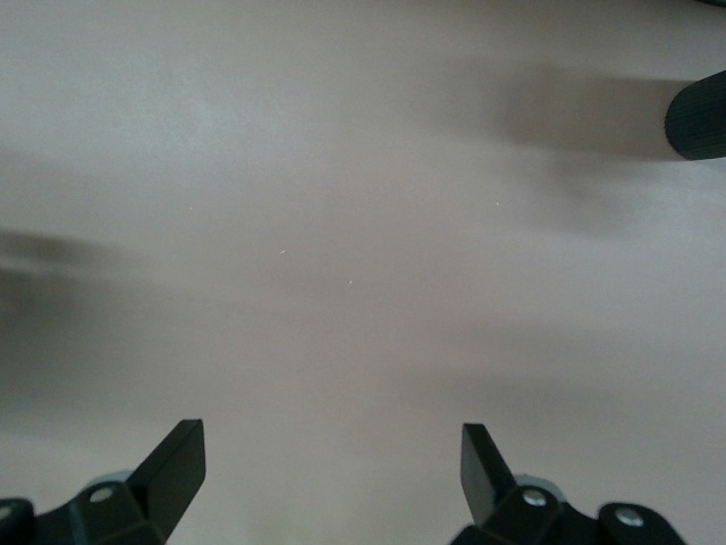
dist point (271, 159) to point (334, 158)? Measure in inches. Tell me briefly.
Answer:
It comes to 3.1 inches.
How far is point (474, 401) from point (656, 286)? Measure in inches. Tell me briefly.
Answer:
It's about 11.2 inches.
Depth to point (656, 286), please. Measure in inches. Tell me briefly.
Answer:
It's roughly 22.6 inches from the lens.
Tell me: point (62, 35) or point (109, 429), which is nearer the camera? Tell me briefly.
Answer:
point (62, 35)
Checking: how far is point (474, 401) from my camera right now? Measure in inches. Tell me briefly.
Answer:
23.8 inches, roughly.
